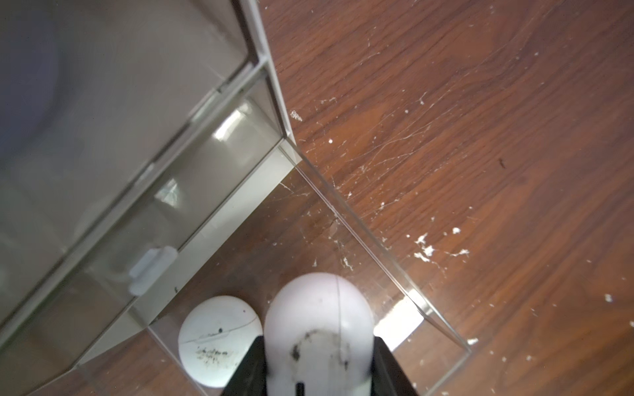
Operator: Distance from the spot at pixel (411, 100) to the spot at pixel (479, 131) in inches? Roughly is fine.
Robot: 2 inches
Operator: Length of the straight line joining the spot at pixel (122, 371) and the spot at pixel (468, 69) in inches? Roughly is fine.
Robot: 13 inches
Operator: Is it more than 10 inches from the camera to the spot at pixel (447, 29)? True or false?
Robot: False
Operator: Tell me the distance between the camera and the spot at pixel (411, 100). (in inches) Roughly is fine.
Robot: 6 inches
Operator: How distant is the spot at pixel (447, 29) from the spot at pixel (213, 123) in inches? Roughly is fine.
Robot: 8 inches
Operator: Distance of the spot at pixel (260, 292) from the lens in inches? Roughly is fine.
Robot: 6 inches
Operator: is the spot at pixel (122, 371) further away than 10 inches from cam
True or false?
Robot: False
